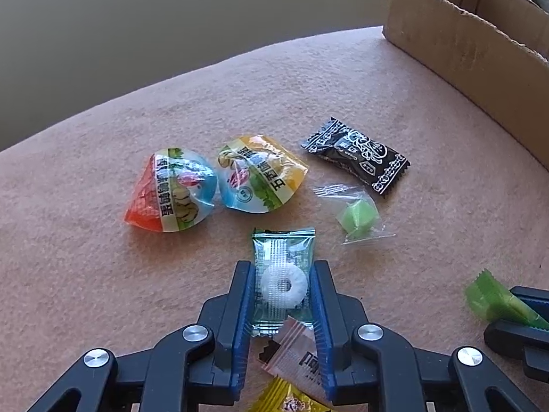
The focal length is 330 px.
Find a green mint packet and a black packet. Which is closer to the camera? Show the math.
Green mint packet: pixel (491, 302), depth ~ 10.4 cm
Black packet: pixel (340, 143), depth ~ 16.2 cm
Depths: 10.4 < 16.2
Closer to the camera: green mint packet
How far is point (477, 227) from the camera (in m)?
0.141
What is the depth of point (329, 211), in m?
0.147
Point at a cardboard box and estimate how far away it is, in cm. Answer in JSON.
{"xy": [479, 35], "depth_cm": 16.3}
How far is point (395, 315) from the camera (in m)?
0.118
